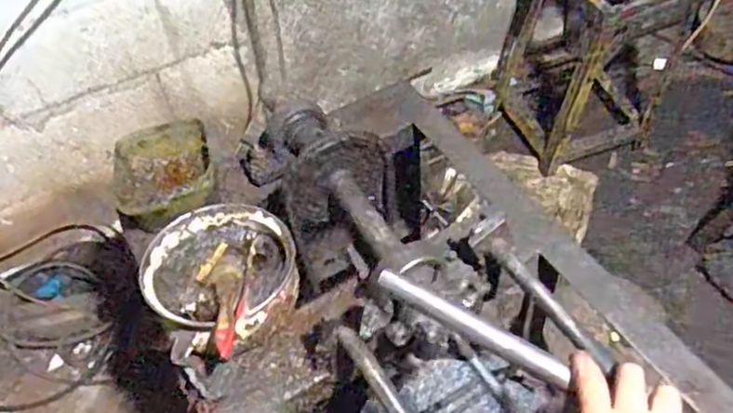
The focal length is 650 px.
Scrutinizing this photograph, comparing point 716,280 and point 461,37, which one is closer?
point 716,280

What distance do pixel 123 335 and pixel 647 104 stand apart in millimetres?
1551

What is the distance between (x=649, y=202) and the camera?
5.900 feet

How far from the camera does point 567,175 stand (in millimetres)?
1860

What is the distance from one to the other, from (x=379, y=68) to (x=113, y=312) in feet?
3.14

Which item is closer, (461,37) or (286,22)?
(286,22)

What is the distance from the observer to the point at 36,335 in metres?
1.58

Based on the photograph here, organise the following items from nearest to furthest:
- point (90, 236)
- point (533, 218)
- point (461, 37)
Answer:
point (533, 218)
point (90, 236)
point (461, 37)

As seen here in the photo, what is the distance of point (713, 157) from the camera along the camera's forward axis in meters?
1.76

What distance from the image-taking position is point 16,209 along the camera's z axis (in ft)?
5.09

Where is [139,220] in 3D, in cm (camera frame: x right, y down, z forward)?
(-30.6, 1.9, 86.9)

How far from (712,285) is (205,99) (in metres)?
1.33

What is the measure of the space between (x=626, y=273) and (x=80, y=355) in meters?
1.40

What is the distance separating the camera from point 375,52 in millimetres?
1784

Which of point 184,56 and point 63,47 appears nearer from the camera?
point 63,47

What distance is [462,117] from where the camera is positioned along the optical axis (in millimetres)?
1894

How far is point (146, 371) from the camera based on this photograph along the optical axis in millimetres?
1501

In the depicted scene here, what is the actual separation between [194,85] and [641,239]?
1.24m

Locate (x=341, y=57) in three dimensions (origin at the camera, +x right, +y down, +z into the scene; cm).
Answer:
(-6.6, -40.2, 174.1)

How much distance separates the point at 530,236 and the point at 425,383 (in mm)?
274

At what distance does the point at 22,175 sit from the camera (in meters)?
1.51

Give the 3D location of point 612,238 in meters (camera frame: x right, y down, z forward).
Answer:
(0.687, 0.090, 1.806)

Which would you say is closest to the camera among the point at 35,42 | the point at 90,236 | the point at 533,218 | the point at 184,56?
the point at 533,218
